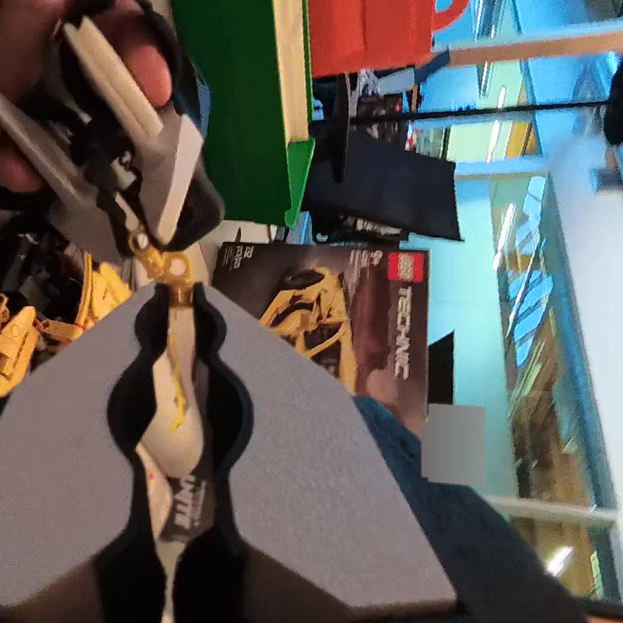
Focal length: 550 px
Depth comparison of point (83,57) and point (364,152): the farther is point (364,152).
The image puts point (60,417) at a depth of 0.08 meters.
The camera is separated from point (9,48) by 0.18 meters.
